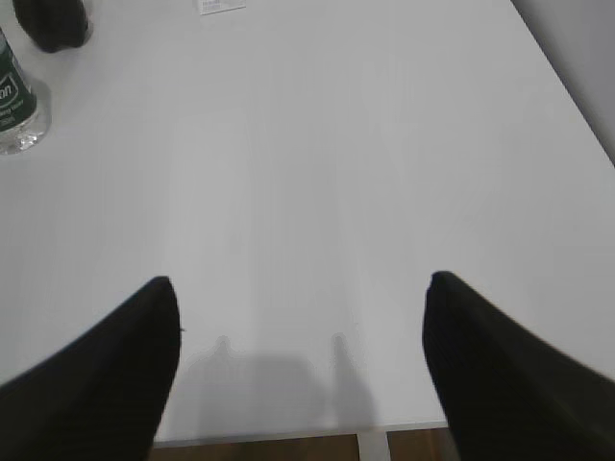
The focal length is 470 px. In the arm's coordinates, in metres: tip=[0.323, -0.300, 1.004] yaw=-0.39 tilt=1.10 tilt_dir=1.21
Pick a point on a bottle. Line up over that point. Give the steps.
Bottle: pixel (24, 120)
Spot straight below the gripper: (317, 452)
Error right in the image ≈ -0.195 m
Error up in the image ≈ 0.203 m
Image right, in the arm's axes = (cos(yaw), sin(yaw)) = (cos(-0.39), sin(-0.39)) = (0.925, -0.380)
Image up, in the arm's axes = (-sin(yaw), cos(yaw)) = (0.380, 0.925)
Move = error right × image right + error up × image up = -0.195 × (0.925, -0.380) + 0.203 × (0.380, 0.925) = (-0.103, 0.262) m
New position = tip + move = (0.323, -0.300) + (-0.103, 0.262) = (0.220, -0.038) m
Length of the move = √((-0.103)² + 0.262²) = 0.282 m
Lined up already (within 0.02 m)? 0.282 ≥ 0.02, so no
